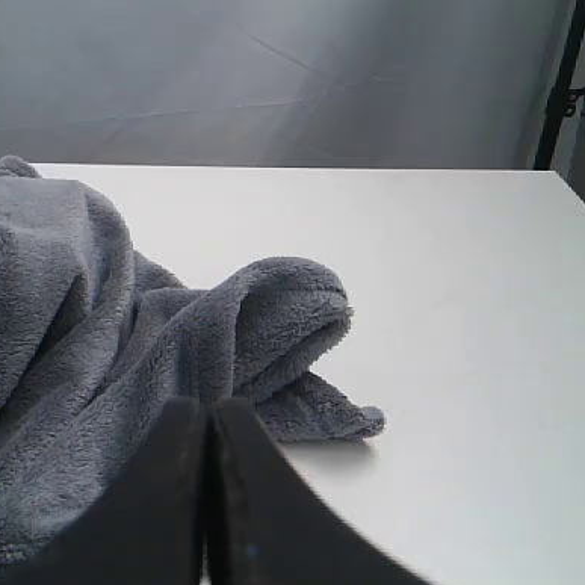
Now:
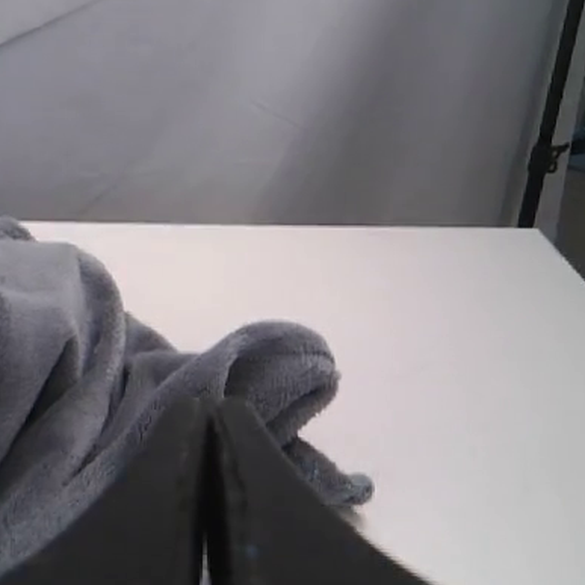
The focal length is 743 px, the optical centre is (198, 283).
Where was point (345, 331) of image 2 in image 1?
[356, 271]
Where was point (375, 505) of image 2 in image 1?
[386, 439]
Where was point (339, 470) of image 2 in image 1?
[350, 404]
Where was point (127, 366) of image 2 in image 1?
[137, 303]
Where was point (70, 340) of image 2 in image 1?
[78, 276]
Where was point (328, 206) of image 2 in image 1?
[339, 151]
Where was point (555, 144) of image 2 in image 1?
[573, 88]
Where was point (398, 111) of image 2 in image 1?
[412, 52]
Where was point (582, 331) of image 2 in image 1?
out of view
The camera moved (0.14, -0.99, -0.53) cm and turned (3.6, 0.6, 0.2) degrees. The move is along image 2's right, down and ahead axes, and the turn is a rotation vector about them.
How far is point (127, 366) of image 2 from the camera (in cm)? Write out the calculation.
Match in image 1: (137, 303)
Lens distortion: small
Corrected for the turn = (137, 303) rotated by (-3.6, -0.6, -0.2) degrees = (129, 350)
Shift in y = 350 - 366 = -16 px
Pixels from centre = 350 - 283 = 67 px
Depth = (focal length * move down - pixels from centre * move ahead) / shift = (743 * (-0.99) - 67 * (-0.53)) / (-16) = (-735.57 - (-35.51)) / (-16) = -700.06 / (-16) = 43.8 cm
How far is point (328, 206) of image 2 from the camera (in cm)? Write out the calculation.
Match in image 1: (339, 151)
Lens distortion: small
Corrected for the turn = (339, 151) rotated by (-3.6, -0.6, -0.2) degrees = (329, 198)
Shift in y = 198 - 206 = -8 px, too small to triangulate
Depth by eye ~ 117.6 cm
